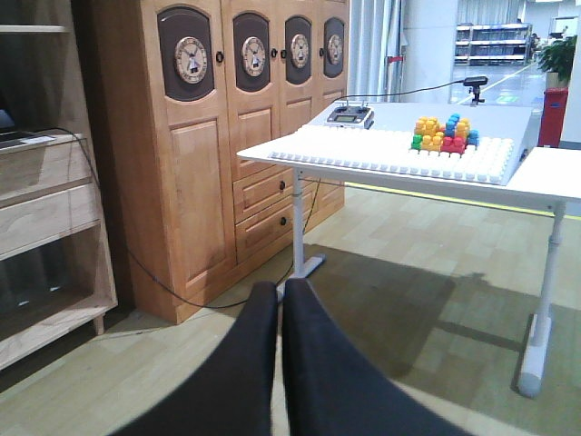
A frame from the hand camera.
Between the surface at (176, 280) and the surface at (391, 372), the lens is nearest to the surface at (391, 372).
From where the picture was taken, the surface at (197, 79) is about 1.66 m away.
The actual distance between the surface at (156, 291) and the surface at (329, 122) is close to 0.95 m.
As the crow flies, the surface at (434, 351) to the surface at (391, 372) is 0.20 m.
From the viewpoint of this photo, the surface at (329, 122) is 1.74 m away.
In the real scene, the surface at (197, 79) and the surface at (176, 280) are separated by 0.76 m, point to point.
